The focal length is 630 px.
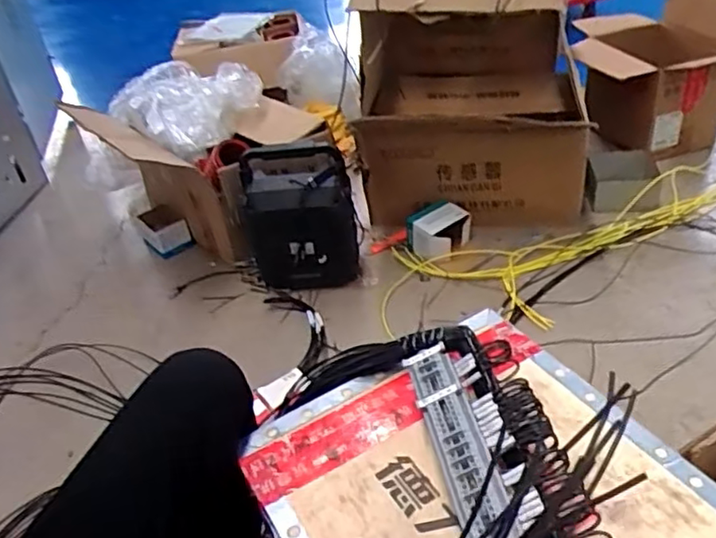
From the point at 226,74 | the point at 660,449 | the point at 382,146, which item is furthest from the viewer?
the point at 226,74

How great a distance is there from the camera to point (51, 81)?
2.43 m

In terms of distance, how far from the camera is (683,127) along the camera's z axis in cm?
174.4

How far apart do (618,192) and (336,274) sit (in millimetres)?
746

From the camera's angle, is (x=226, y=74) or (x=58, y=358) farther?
(x=226, y=74)

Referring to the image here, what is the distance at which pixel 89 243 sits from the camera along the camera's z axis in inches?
71.37

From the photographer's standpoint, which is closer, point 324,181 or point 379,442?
point 379,442

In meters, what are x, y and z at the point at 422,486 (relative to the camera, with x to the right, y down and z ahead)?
(0.057, 0.193, 0.555)

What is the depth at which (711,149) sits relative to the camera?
177.4 centimetres

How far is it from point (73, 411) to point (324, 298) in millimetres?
572

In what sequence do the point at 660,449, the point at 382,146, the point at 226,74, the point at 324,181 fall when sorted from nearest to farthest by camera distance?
the point at 660,449, the point at 324,181, the point at 382,146, the point at 226,74

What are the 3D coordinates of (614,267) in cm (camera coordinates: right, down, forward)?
(57.1, -0.4, 139.5)

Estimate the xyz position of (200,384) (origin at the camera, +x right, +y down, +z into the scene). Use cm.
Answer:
(-15.6, 11.4, 62.0)

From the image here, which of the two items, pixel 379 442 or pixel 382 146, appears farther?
pixel 382 146

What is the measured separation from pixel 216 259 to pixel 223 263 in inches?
0.94

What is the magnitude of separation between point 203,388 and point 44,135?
2.04m

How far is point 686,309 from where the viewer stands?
128.1 cm

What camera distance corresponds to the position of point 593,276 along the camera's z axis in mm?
1387

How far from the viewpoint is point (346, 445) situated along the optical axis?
601mm

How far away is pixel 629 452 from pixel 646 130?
143.0cm

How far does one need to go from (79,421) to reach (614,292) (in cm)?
114.9

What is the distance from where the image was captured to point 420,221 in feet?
4.84

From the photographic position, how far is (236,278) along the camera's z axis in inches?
60.16
